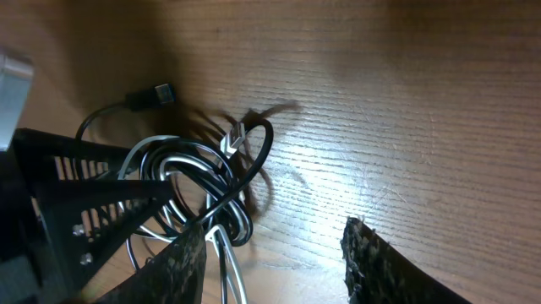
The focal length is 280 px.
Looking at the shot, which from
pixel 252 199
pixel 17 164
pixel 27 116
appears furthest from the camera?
pixel 27 116

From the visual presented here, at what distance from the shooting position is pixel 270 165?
0.618 ft

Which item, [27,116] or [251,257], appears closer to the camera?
[251,257]

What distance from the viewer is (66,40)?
0.214 m

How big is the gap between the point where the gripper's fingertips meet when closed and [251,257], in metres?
0.142

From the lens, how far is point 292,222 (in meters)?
0.199

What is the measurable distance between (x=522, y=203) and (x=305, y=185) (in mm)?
116

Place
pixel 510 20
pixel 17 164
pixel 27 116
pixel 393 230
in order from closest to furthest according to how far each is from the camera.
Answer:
pixel 510 20 → pixel 17 164 → pixel 393 230 → pixel 27 116

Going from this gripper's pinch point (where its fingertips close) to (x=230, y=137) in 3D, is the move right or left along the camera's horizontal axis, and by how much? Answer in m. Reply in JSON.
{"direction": "left", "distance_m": 0.025}

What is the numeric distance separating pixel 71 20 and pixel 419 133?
0.835ft

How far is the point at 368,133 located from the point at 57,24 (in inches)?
9.68

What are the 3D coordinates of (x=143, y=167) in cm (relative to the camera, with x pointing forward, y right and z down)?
(20.4, -9.3, 1.3)

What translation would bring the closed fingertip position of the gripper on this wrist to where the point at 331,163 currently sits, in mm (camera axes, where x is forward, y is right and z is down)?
(77, 40, -27)

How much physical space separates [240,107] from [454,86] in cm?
12.0

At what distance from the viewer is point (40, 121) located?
26.3 cm

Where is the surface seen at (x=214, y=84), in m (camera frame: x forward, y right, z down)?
(0.182, -0.036, -0.044)

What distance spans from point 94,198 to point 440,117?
0.189 meters

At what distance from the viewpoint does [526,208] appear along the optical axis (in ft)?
0.467

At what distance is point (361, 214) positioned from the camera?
0.177 metres

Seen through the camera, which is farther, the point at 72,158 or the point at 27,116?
the point at 27,116

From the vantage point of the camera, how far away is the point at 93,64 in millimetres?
213

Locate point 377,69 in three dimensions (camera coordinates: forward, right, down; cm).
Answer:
(14.4, 5.8, -4.3)

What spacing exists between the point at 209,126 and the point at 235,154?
0.027 m

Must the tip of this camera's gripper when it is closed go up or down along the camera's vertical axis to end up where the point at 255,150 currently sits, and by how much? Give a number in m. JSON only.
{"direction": "up", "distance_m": 0.035}

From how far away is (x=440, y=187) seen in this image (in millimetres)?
154

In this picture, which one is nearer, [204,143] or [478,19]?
[478,19]

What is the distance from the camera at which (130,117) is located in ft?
0.719
